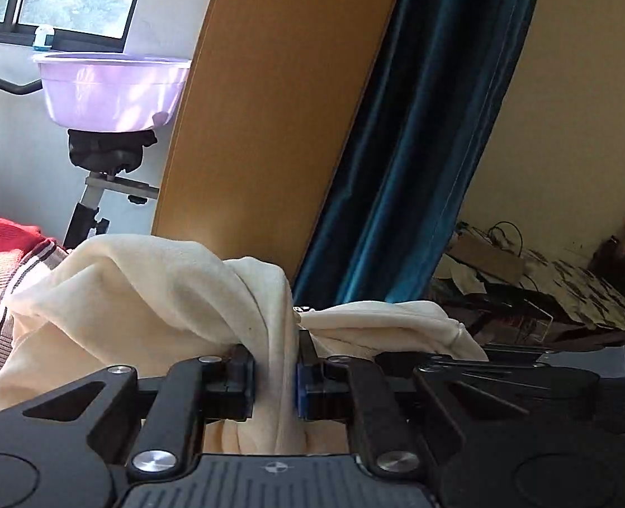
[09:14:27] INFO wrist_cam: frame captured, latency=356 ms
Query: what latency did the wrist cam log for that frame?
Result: the log gives a latency of 356 ms.
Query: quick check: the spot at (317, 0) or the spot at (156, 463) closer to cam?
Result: The nearer one is the spot at (156, 463).
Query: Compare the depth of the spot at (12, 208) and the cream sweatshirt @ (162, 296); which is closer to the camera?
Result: The cream sweatshirt @ (162, 296) is nearer.
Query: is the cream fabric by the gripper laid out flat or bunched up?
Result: it's bunched up, with part of it held between the gripper's jaws.
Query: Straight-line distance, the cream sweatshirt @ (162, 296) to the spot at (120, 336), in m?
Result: I'd say 0.021 m.
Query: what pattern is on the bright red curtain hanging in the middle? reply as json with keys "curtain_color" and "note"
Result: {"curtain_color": "dark teal blue", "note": "the curtain isn't red, and it looks plain with no pattern"}
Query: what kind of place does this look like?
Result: it looks like a lived-in room in a home, with a window and some clutter around.
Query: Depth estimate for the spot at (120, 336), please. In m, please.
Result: 0.120 m.
